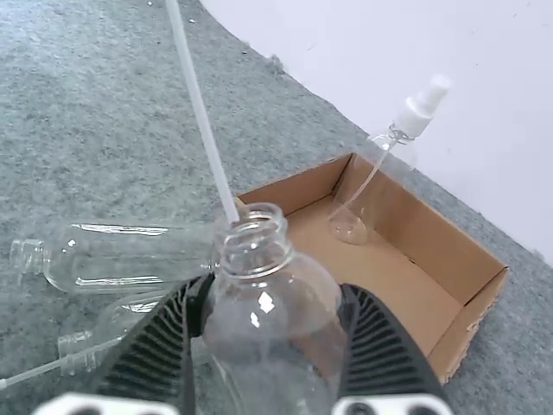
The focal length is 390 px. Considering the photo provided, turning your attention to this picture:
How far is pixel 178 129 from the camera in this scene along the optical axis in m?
0.377

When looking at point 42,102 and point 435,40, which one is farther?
point 435,40

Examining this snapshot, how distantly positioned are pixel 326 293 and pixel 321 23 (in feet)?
1.547

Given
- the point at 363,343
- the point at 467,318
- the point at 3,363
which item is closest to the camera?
the point at 363,343

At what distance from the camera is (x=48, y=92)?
0.351m

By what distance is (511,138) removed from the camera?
0.409 metres

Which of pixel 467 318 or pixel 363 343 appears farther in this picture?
pixel 467 318

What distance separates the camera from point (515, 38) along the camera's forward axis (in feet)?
1.239

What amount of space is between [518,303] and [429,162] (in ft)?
0.615

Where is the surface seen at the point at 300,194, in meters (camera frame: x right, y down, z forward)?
(0.012, -0.012, 0.331)

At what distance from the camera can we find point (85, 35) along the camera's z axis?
17.72 inches

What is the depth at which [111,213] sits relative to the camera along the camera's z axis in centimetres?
27.6

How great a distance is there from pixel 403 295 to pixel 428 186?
0.194 meters

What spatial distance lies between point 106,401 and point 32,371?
0.514 feet

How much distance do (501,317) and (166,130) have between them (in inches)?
13.55

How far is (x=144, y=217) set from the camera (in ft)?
0.928

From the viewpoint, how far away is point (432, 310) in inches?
12.36

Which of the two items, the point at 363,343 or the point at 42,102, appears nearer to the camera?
the point at 363,343

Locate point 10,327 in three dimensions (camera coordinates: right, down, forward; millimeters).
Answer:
(-143, 62, 202)

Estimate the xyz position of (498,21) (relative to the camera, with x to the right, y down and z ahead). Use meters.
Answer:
(0.209, -0.183, 0.381)

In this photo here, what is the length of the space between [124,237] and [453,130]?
0.366m

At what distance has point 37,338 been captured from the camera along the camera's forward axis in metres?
0.203

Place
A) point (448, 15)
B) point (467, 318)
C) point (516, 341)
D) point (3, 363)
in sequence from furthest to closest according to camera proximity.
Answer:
point (448, 15)
point (516, 341)
point (467, 318)
point (3, 363)
